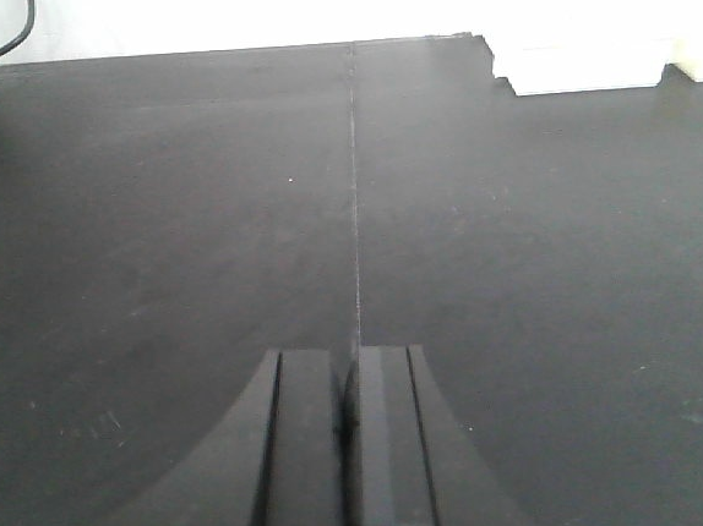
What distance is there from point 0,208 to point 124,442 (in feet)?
0.922

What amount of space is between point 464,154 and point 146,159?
10.69 inches

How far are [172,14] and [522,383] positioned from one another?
0.656 m

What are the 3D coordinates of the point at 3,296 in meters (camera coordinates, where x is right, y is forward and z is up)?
(-0.217, 0.378, -0.021)

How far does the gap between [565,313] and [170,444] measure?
212 mm

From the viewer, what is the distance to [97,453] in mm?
278

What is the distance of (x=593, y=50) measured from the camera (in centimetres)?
53.4

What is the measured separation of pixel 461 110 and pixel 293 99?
17.1 centimetres

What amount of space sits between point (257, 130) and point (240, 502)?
51.0 centimetres

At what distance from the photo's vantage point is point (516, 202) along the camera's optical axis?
424 millimetres

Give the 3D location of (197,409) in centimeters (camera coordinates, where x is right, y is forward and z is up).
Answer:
(-7.4, 29.5, -7.1)

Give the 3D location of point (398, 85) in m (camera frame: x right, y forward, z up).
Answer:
(0.049, 0.618, 0.184)

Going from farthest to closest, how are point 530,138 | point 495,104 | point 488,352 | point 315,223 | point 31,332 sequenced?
point 495,104, point 530,138, point 315,223, point 31,332, point 488,352

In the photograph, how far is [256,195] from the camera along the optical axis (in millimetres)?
458

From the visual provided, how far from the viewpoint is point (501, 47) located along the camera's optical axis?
575 millimetres

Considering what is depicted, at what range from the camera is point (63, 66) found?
28.73 inches

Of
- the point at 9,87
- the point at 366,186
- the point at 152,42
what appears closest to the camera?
the point at 366,186

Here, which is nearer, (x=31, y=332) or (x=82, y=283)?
(x=31, y=332)

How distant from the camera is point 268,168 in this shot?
1.617 feet

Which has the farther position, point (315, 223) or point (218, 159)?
point (218, 159)

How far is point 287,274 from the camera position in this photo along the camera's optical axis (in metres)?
0.377

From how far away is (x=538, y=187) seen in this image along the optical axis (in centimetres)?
43.7

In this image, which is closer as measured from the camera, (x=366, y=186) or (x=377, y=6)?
(x=366, y=186)
